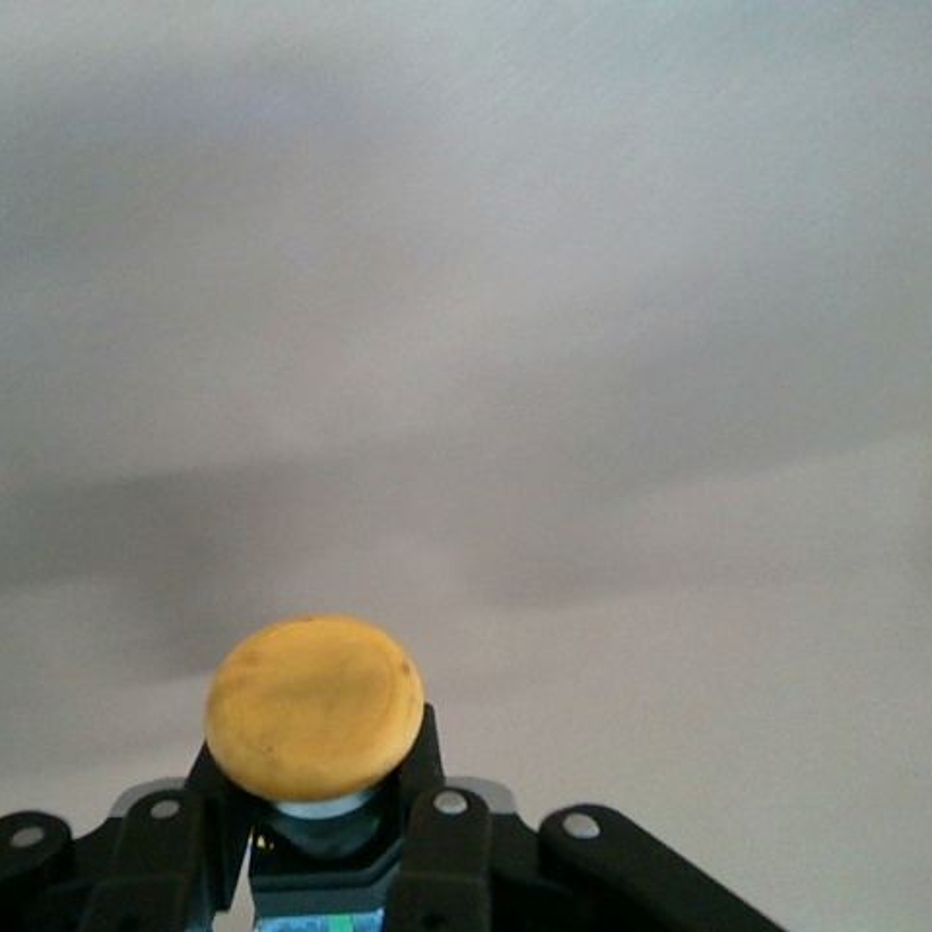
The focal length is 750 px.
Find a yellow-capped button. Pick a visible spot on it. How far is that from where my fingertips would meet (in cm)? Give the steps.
Where the fingertips would meet: at (325, 742), depth ≈ 16.4 cm
Yellow-capped button: at (317, 698), depth ≈ 13.1 cm
Forward = object depth - fingertip depth = 13.1 - 16.4 = -3.3 cm
Right of the fingertips ≈ 0.1 cm
Down from the fingertips ≈ -2.0 cm
Straight-line distance = √(forward² + right² + down²) = √((-3.3)² + 0.1² + (-2.0)²) = 3.9 cm
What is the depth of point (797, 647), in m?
0.297
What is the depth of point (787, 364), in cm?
23.5
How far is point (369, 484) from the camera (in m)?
0.246
